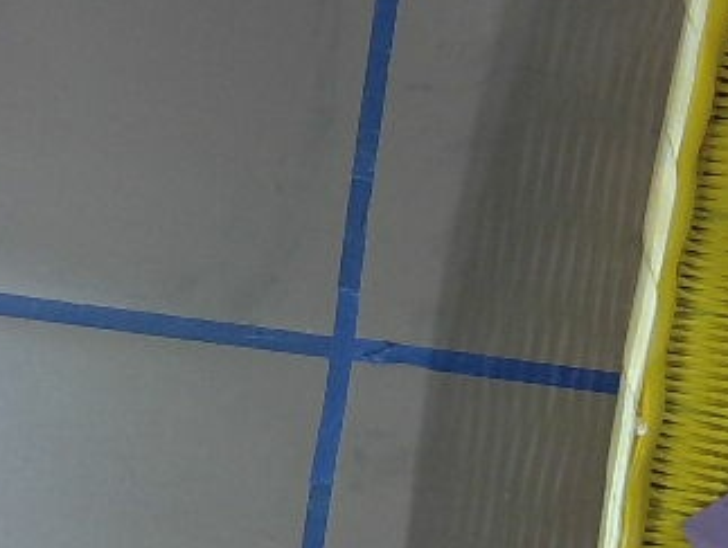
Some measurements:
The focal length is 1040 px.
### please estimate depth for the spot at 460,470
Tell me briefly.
The distance from the camera to the spot at 460,470 is 47.2 cm.

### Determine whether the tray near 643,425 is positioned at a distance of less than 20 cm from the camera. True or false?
False

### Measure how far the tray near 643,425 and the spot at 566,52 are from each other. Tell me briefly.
The 3D distance between the tray near 643,425 and the spot at 566,52 comes to 16.9 cm.

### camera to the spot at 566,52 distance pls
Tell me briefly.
The depth of the spot at 566,52 is 47.0 cm.

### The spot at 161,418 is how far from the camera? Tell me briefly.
In camera coordinates, the spot at 161,418 has a depth of 46.3 cm.

